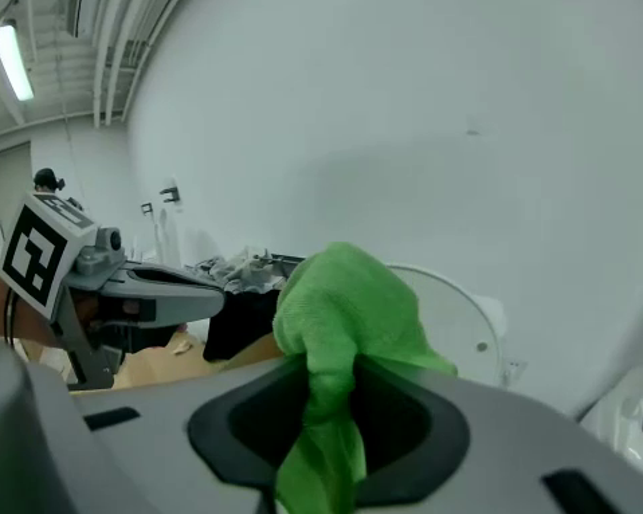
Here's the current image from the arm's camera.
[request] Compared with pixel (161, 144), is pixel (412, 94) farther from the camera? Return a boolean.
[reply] false
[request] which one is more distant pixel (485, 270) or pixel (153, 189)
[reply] pixel (153, 189)
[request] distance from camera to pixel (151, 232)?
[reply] about 70.5 inches
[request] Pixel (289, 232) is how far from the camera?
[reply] about 28.2 inches
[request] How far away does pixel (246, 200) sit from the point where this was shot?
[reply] about 31.8 inches
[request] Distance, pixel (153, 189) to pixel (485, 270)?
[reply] about 96.4 inches
